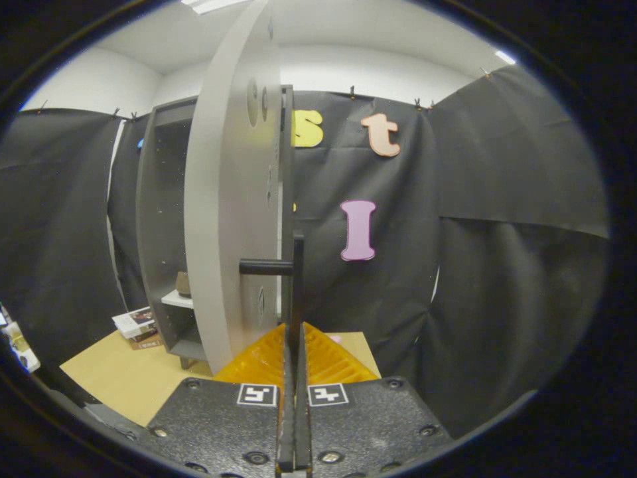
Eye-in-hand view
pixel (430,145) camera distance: 89 centimetres
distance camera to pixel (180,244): 60 centimetres
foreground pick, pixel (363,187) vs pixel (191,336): pixel (191,336)
